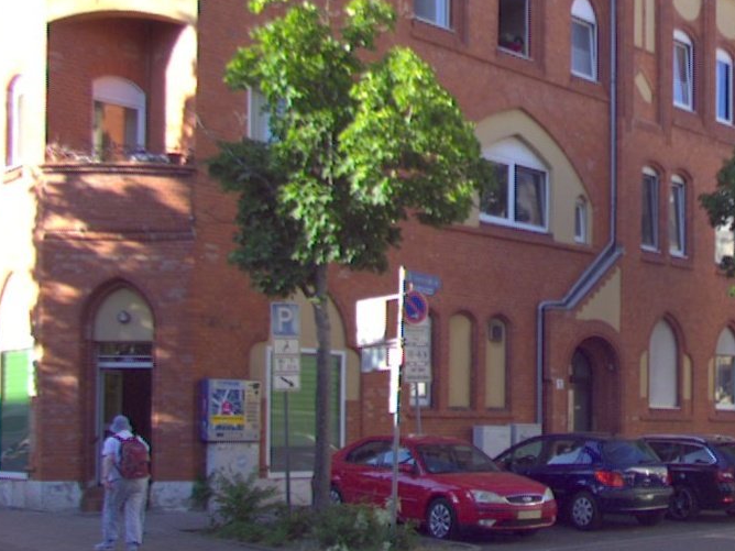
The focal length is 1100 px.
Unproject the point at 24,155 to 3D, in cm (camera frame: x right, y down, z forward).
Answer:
(-595, -201, 2212)

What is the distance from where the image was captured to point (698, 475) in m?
17.9

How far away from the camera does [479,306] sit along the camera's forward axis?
23.2 m

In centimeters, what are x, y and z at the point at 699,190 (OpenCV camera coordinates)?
(845, -222, 2759)

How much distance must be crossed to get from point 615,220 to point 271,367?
38.7ft

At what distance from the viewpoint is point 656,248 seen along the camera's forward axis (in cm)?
2665

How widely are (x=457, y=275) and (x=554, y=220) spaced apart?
332 centimetres

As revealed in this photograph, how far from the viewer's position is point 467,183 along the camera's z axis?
1669 centimetres

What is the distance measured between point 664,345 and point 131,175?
13.3 meters

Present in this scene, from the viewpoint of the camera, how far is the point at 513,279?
23914 millimetres

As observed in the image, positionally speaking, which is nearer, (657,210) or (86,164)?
(86,164)

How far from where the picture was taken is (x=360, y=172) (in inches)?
548

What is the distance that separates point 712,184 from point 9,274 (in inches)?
654

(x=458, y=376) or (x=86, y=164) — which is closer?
(x=86, y=164)

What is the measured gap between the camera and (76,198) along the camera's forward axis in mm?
20059

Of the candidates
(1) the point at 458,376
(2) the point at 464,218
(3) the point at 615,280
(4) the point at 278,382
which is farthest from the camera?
(3) the point at 615,280

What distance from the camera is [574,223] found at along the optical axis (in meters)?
25.3

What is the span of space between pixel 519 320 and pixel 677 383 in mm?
5495

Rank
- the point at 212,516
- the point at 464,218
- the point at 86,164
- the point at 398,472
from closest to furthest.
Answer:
the point at 464,218, the point at 398,472, the point at 212,516, the point at 86,164

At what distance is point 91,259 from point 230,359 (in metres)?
2.72

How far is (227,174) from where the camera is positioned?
16.5 metres

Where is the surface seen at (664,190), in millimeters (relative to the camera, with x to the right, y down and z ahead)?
(7312, -2122, 26809)

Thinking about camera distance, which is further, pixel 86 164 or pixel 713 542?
pixel 86 164
